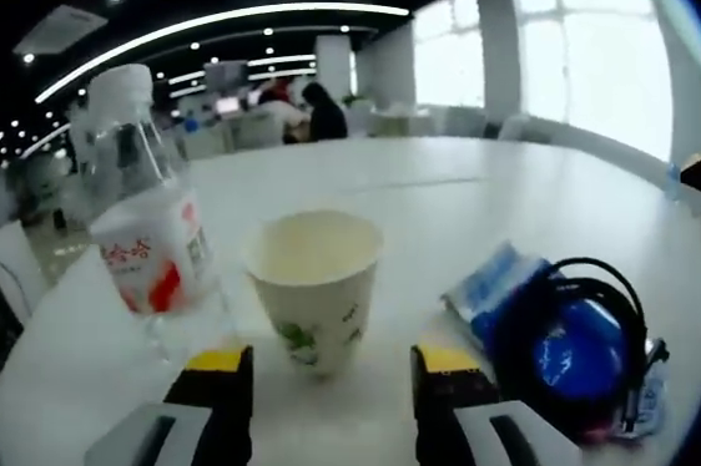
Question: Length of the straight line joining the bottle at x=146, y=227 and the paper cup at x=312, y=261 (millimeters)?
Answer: Approximately 86 millimeters.

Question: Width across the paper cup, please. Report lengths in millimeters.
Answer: Approximately 53 millimeters.

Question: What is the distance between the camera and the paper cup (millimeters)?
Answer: Approximately 142 millimeters.

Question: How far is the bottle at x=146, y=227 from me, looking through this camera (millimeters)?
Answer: Approximately 90 millimeters.

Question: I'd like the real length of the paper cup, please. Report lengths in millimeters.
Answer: Approximately 79 millimeters.

